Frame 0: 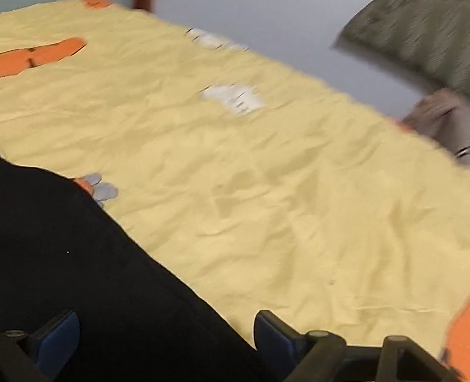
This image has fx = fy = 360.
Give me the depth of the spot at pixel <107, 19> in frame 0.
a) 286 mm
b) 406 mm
b
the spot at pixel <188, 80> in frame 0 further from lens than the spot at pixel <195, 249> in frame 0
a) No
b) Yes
b
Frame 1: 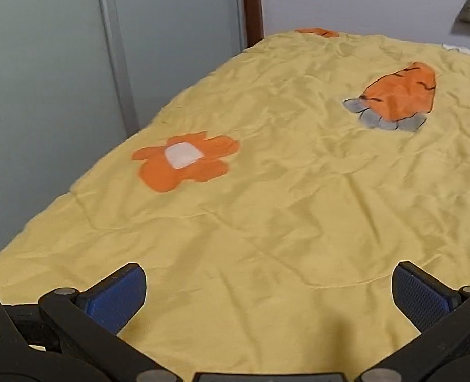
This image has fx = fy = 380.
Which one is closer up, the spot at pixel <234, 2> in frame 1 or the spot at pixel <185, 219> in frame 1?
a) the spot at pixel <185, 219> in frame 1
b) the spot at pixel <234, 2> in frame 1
a
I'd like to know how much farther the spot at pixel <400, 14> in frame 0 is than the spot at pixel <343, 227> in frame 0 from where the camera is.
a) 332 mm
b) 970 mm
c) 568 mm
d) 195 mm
c
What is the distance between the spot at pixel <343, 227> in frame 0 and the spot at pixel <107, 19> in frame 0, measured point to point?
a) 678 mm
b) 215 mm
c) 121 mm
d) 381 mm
d
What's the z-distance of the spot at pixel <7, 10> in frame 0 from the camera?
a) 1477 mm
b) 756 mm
b
